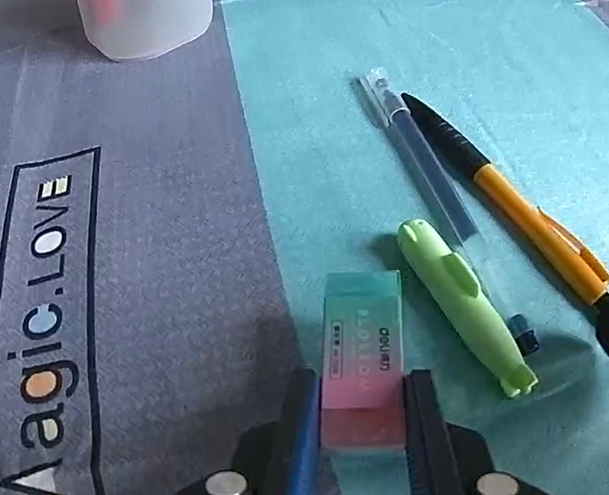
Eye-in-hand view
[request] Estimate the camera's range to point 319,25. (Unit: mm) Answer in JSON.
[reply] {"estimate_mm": 260}
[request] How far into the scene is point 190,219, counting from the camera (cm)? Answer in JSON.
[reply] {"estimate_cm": 18}
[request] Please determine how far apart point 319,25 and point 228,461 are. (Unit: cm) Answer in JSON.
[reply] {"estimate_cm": 22}
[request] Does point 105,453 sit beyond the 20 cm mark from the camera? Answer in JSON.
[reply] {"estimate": false}
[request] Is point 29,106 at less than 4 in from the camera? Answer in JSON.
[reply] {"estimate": false}
